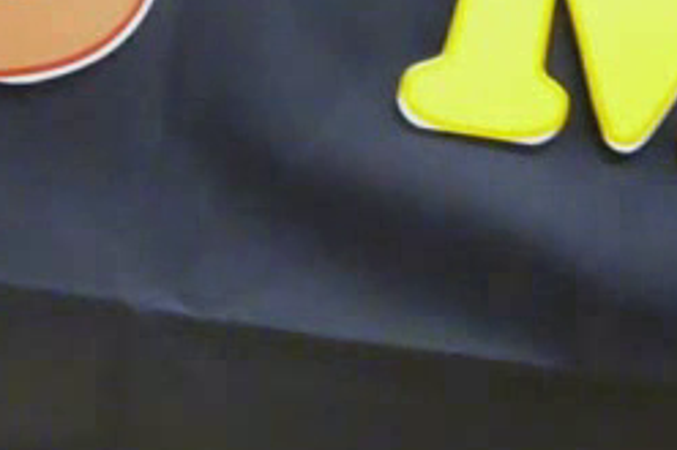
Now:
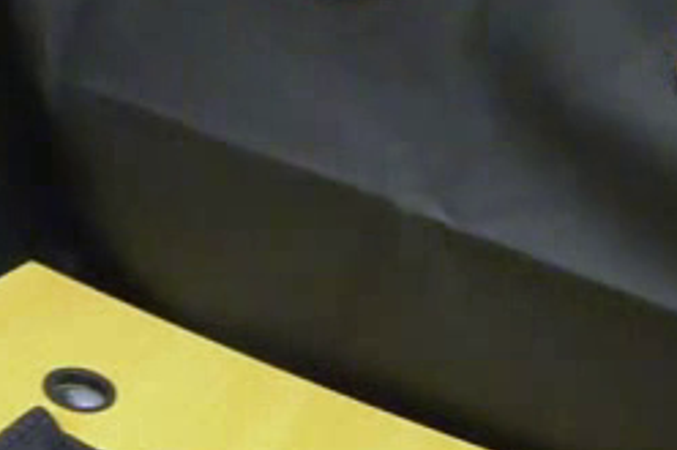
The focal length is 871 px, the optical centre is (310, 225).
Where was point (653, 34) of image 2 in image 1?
[363, 67]
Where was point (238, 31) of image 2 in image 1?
out of view
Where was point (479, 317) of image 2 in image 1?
[248, 401]
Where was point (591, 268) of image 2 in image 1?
[351, 329]
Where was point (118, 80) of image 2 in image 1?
out of view
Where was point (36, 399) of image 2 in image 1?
out of view
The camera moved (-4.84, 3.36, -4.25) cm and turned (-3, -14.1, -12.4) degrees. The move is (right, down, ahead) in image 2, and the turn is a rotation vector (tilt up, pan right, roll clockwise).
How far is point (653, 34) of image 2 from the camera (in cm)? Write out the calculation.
Match in image 1: (363, 67)
Lens distortion: too large to triangulate
Estimated depth ≈ 56.2 cm
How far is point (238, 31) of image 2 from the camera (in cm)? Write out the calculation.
Match in image 1: out of view, so can't triangulate
Estimated depth ≈ 65.0 cm
